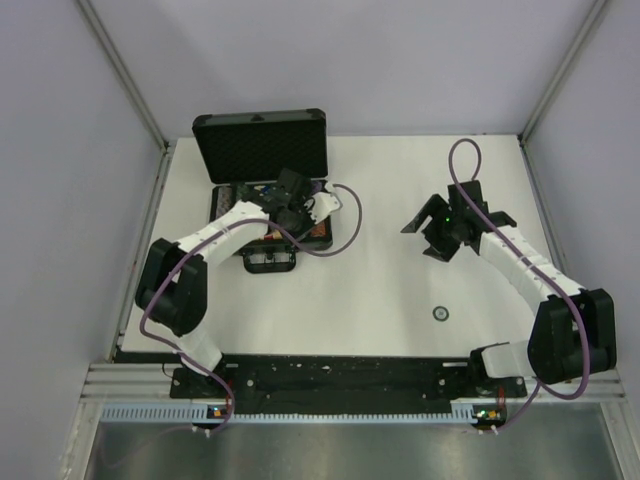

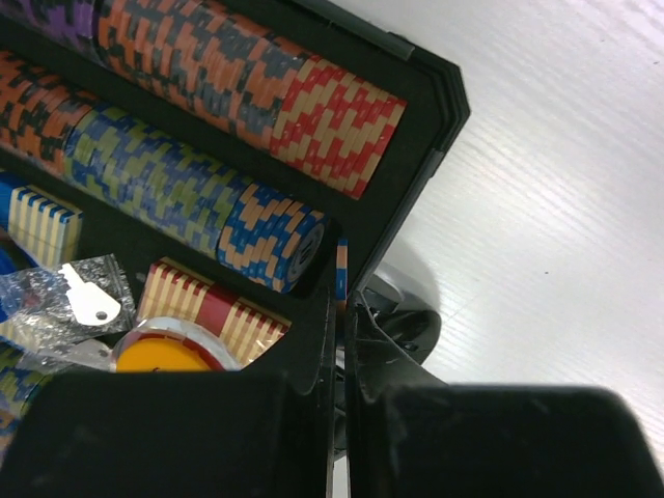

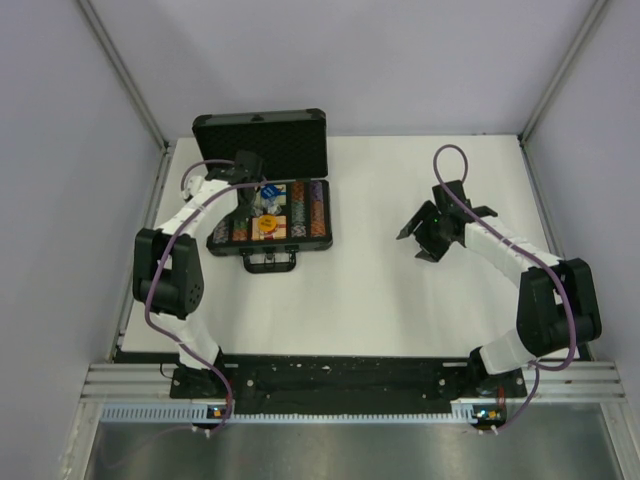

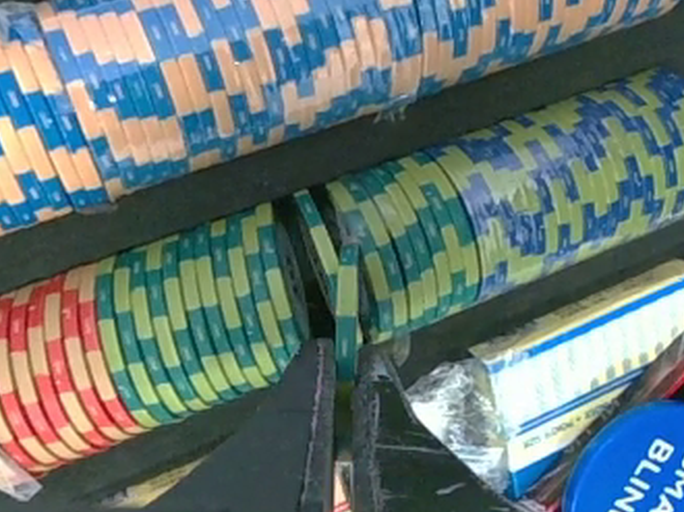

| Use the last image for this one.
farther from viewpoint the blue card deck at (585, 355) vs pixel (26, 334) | The blue card deck at (585, 355). |
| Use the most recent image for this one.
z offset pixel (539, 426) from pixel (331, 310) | 1.4 inches. |
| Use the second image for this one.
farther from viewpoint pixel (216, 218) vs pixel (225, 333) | Pixel (225, 333). |
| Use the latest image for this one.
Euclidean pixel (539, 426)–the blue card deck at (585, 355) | 0.8 inches. |
